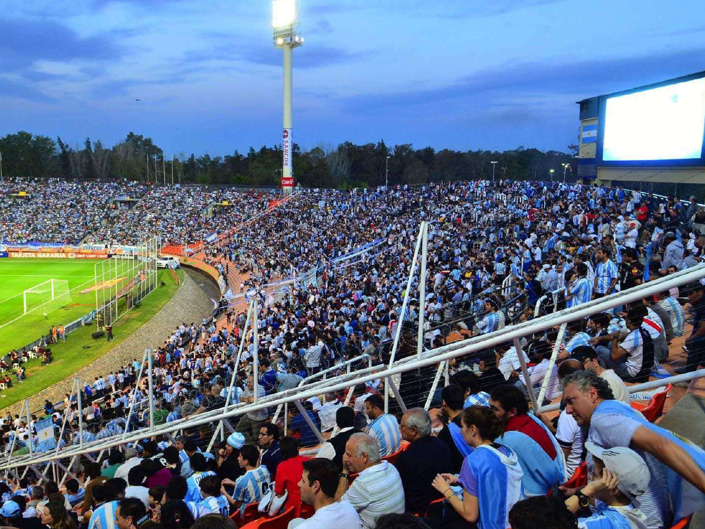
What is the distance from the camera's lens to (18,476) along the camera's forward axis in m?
11.8

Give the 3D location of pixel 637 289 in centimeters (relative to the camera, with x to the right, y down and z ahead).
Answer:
(263, 23, 538)

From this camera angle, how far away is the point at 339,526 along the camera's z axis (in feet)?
10.0

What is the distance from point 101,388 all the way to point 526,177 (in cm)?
6331

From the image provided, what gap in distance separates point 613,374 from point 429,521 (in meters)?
1.79

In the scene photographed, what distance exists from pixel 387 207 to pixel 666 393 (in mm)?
32738

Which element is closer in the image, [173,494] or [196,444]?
[173,494]

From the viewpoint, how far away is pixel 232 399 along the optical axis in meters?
9.62

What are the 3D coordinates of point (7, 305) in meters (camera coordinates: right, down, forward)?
(-21.50, 2.53, 34.99)

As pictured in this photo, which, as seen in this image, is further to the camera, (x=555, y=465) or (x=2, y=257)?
(x=2, y=257)

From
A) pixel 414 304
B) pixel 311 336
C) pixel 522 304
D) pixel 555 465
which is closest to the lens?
pixel 555 465

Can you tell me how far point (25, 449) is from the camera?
12919 millimetres

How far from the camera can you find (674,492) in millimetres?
2809

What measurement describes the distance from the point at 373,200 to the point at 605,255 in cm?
3386

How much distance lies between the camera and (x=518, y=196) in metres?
25.7

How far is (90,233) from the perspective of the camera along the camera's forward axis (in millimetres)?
60659

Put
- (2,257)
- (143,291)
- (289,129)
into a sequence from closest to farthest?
1. (143,291)
2. (2,257)
3. (289,129)

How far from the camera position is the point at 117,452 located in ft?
28.1

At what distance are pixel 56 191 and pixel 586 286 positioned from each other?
77111 millimetres

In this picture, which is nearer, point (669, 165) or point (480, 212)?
point (480, 212)

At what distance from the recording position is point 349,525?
10.2 feet

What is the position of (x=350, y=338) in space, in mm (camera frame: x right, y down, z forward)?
(-51, 1762, 13630)

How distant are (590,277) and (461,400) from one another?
527 centimetres
